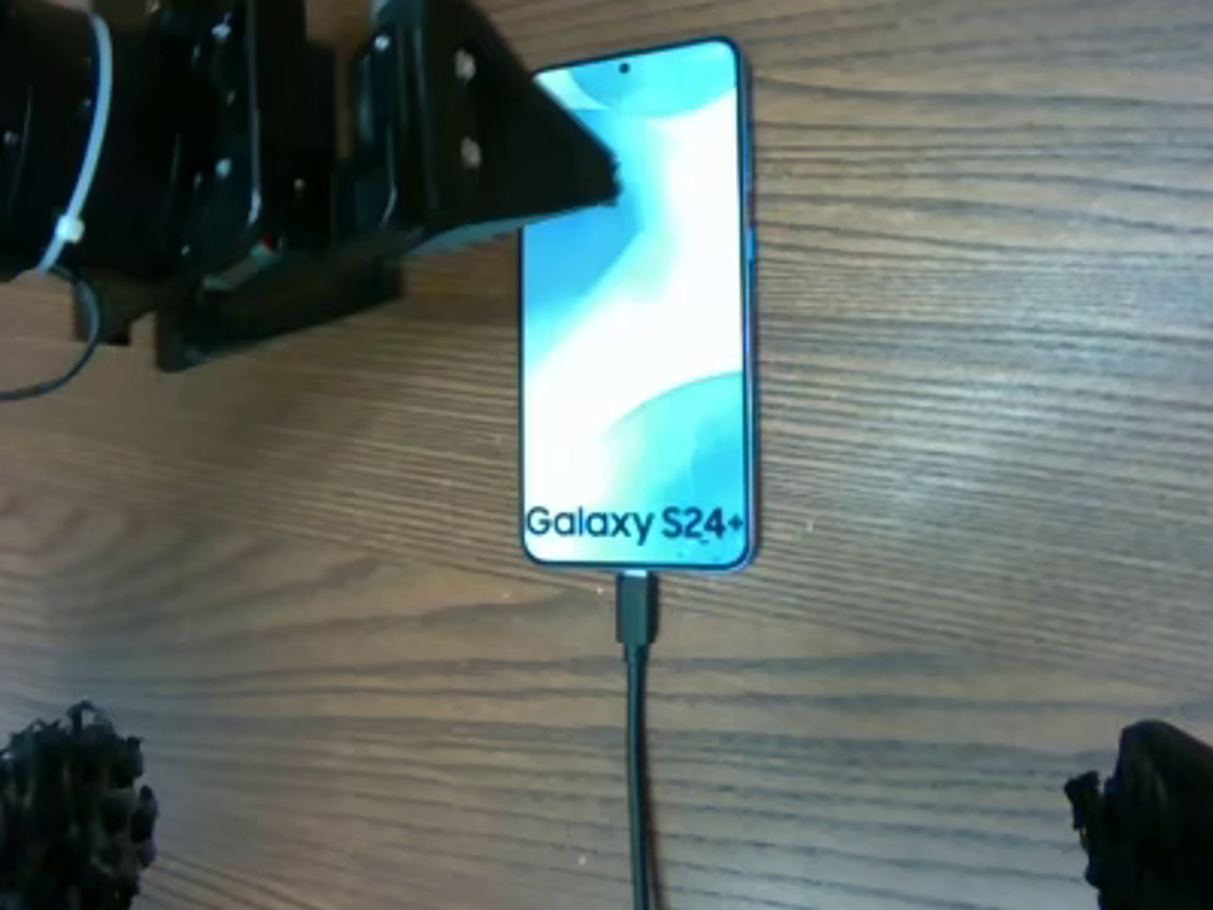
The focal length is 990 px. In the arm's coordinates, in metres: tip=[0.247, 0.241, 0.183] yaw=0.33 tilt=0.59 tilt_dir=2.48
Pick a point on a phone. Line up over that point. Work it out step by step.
Phone: pixel (635, 271)
Going straight down, the gripper lands at: (877, 570)
Gap right in the image ≈ -0.071 m
Gap up in the image ≈ 0.088 m
Image right, in the arm's axes = (cos(yaw), sin(yaw)) = (cos(0.33), sin(0.33)) = (0.946, 0.324)
Image up, in the arm's axes = (-sin(yaw), cos(yaw)) = (-0.324, 0.946)
Move = gap right × image right + gap up × image up = -0.071 × (0.946, 0.324) + 0.088 × (-0.324, 0.946) = (-0.096, 0.060) m
Target = tip + move = (0.247, 0.241) + (-0.096, 0.060) = (0.151, 0.301) m
Distance to move = √((-0.096)² + 0.060²) = 0.113 m
Lined up before moving (within 0.02 m)? 0.113 ≥ 0.02, so no
